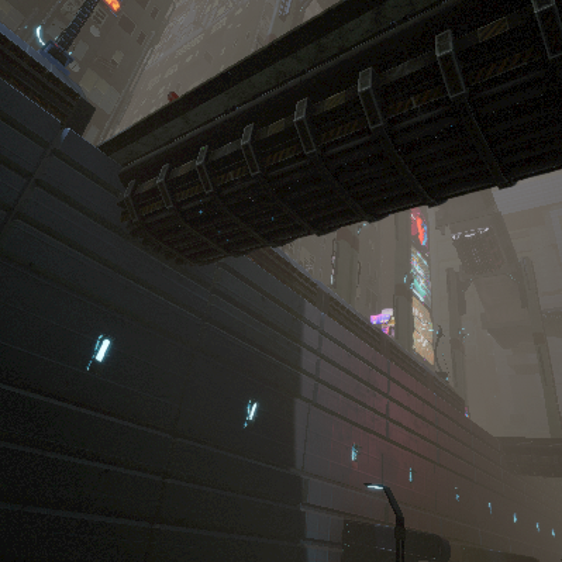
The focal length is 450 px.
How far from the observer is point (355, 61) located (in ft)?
24.8

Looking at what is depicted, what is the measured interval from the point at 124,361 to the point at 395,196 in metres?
7.66

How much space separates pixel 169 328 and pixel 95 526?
4.56 m

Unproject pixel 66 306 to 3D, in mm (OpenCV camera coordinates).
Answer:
(-4955, 541, 10514)

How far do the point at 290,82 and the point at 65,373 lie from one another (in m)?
7.99

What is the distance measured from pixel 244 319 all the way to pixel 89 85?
729 inches

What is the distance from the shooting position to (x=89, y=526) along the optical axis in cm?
1019

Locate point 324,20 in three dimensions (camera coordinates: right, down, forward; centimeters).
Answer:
(79, -469, 757)

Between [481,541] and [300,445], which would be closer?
[300,445]

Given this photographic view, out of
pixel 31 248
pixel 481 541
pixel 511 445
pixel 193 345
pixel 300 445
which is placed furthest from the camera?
pixel 511 445

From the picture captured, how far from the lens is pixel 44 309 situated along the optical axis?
1010cm

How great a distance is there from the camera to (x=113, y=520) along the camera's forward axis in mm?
10682

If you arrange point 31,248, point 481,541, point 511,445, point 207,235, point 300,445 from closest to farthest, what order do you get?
point 31,248 → point 207,235 → point 300,445 → point 481,541 → point 511,445

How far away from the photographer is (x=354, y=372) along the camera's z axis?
2016 centimetres

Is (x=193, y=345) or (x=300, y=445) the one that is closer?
(x=193, y=345)

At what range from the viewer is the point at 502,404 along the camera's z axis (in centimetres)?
7149

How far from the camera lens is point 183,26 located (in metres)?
49.2

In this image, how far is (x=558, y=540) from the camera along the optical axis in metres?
45.0

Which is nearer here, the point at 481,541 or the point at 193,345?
the point at 193,345

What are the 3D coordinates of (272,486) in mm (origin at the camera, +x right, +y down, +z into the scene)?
(-276, 6234, 14938)

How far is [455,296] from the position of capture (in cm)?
4884

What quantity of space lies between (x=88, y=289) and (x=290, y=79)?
265 inches

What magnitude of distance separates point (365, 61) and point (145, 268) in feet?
25.5
